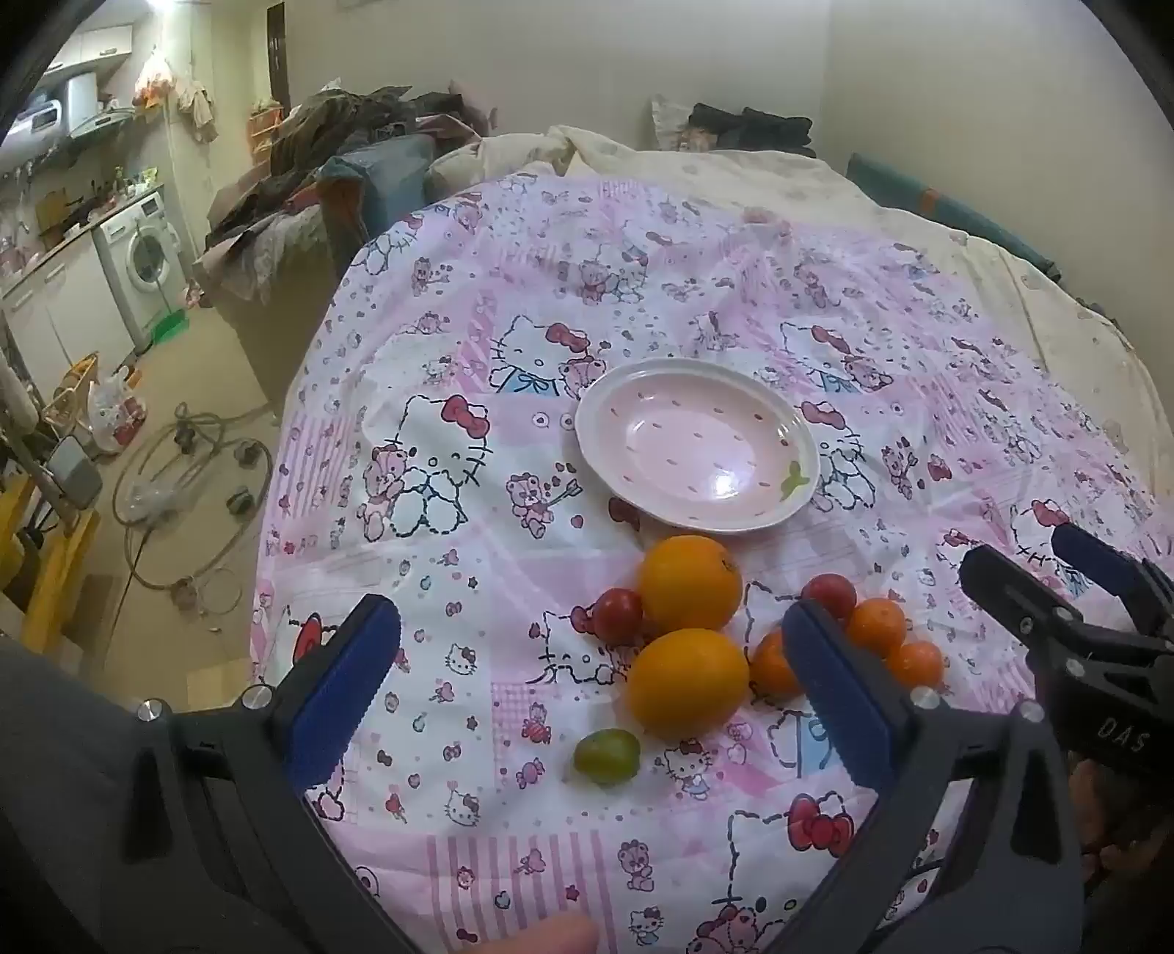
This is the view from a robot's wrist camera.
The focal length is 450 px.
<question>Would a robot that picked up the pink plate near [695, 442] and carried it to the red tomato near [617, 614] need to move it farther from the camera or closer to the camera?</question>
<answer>closer</answer>
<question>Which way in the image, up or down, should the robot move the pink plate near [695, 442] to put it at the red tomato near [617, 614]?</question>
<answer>down</answer>
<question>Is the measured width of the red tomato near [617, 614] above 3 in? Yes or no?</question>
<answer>no</answer>
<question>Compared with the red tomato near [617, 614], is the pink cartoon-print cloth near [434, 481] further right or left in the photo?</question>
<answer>left</answer>
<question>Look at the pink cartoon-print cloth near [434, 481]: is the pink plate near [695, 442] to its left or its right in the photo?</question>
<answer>right</answer>
